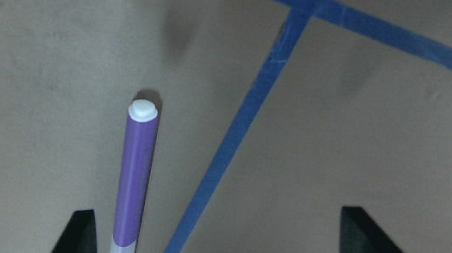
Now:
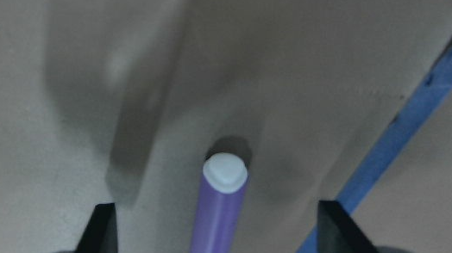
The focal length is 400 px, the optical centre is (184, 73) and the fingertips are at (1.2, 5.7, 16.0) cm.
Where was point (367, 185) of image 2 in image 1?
[243, 131]
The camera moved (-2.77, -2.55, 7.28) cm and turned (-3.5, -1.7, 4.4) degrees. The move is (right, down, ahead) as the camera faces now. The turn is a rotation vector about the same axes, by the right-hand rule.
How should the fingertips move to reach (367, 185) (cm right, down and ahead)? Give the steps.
In image 1: (243, 131)
Lens distortion: small
With the camera's turn undone = (243, 131) rotated by (3.5, 1.7, -4.4) degrees = (258, 101)
Parallax in x = 258 - 367 = -109 px
Pixels from centre = 258 - 184 = 74 px
Depth = (focal length · move right - pixels from centre · move ahead) / parallax = (400 · (-2.77) - 74 · 7.28) / (-109) = (-1108 - 538.72) / (-109) = -1646.72 / (-109) = 15.1 cm
Right of the camera = (x - centre x) · depth / focal length = (367 - 184) · 15.1 / 400 = 6.9 cm
Down from the camera = (y - centre y) · depth / focal length = (185 - 73) · 15.1 / 400 = 4.2 cm
From the fingertips = (right, down, depth) - fingertips = (6.9, 4.2, 15.1) - (1.2, 5.7, 16.0) = (5.7, -1.5, -0.9) cm
Between the fingers? no
